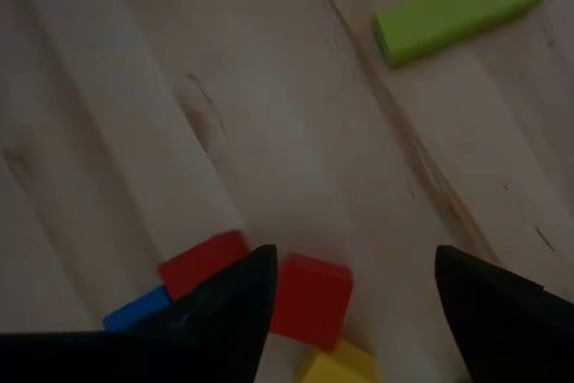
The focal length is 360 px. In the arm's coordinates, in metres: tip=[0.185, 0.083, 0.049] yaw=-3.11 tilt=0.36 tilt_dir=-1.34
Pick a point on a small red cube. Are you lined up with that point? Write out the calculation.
Small red cube: at (313, 301)
Where the gripper would land: (356, 236)
Offset right in the image ≈ -0.017 m
Offset up in the image ≈ -0.023 m
Image right, in the arm's axes = (cos(yaw), sin(yaw)) = (cos(-3.11), sin(-3.11)) = (-1.000, -0.032)
Image up, in the arm's axes = (-sin(yaw), cos(yaw)) = (0.032, -1.000)
Move = offset right * image right + offset up * image up = -0.017 * (-1.000, -0.032) + (-0.023) * (0.032, -1.000) = (0.016, 0.024) m
Target = tip + move = (0.185, 0.083) + (0.016, 0.024) = (0.201, 0.107) m
Length of the move = sqrt(0.016^2 + 0.024^2) = 0.029 m
Lined up (within 0.02 m)? 0.029 >= 0.02, so no
